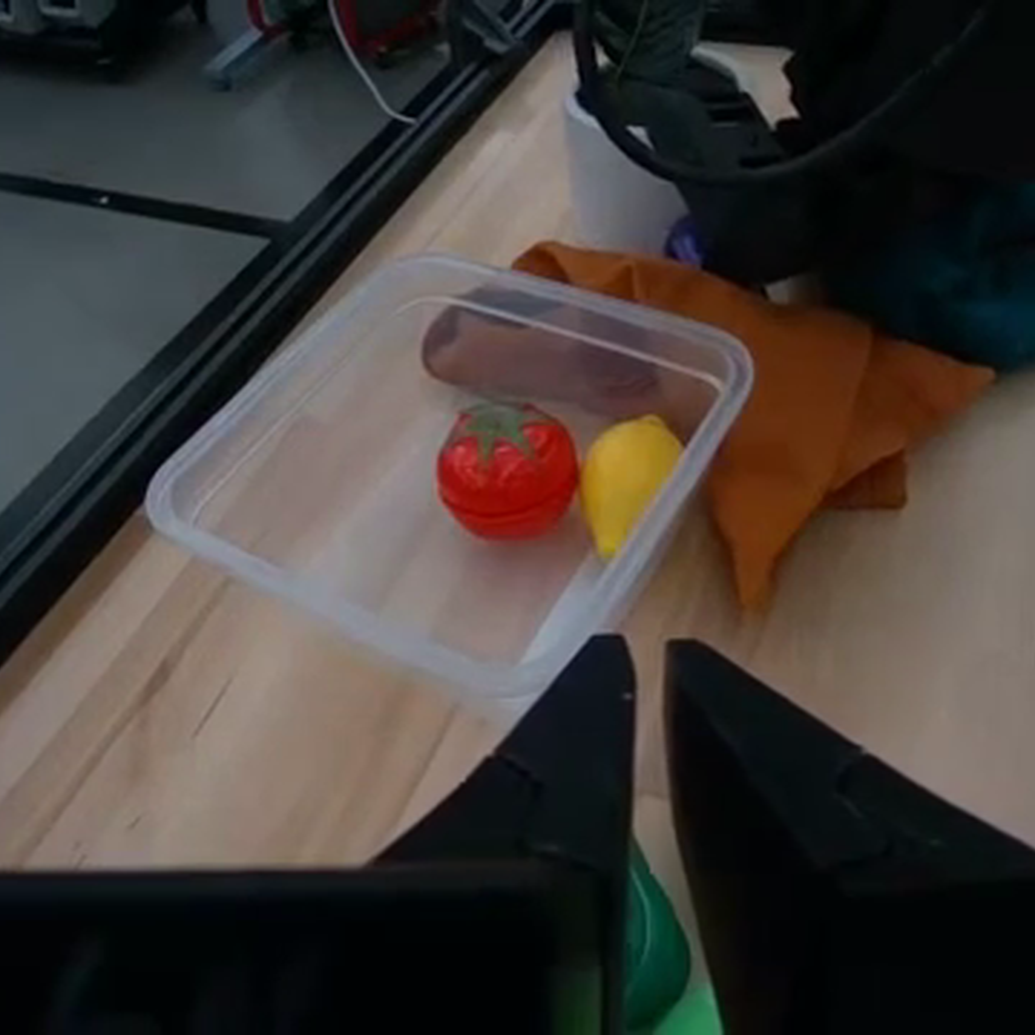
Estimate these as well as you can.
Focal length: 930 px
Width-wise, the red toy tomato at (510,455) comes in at 5.1 cm.
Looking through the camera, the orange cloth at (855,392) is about 34.8 cm away.
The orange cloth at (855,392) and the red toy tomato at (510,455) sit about 13.1 cm from each other.
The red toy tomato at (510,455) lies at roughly 34.0 cm from the camera.
